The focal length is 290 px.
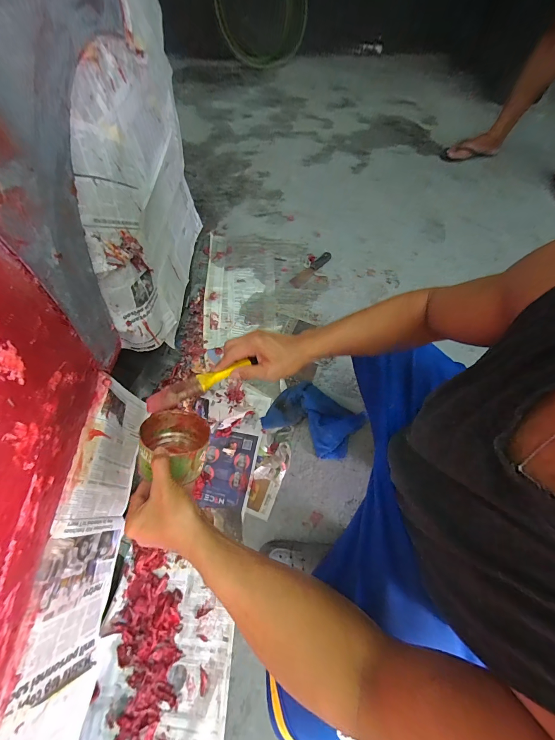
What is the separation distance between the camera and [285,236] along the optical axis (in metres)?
1.195

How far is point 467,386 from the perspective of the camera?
288mm

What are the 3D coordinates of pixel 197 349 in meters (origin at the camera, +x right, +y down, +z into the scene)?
(-0.257, -0.065, 0.930)

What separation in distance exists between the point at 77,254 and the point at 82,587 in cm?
59.7

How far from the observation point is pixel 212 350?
940mm

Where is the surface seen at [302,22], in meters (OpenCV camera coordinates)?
(0.164, -2.240, 1.874)

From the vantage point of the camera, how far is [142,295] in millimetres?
680

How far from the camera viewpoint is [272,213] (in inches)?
50.50

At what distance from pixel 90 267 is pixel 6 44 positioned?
0.268 m

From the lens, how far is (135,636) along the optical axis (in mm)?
653

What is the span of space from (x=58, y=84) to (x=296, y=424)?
81.1cm

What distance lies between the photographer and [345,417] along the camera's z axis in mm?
821

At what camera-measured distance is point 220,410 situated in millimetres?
807

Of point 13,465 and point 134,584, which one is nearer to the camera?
point 13,465

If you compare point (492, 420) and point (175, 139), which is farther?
point (175, 139)

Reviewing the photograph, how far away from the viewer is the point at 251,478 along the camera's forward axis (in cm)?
80.1

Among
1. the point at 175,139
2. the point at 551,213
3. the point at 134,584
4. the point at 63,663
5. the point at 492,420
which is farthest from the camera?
the point at 551,213

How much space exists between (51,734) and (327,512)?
622 mm

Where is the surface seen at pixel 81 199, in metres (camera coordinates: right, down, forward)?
(-0.348, -0.303, 0.518)

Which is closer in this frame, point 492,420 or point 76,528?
point 492,420

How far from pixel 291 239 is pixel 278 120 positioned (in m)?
0.947

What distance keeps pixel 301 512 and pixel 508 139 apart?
7.047 ft

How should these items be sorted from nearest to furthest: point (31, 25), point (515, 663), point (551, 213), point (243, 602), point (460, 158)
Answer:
point (515, 663) → point (243, 602) → point (31, 25) → point (551, 213) → point (460, 158)
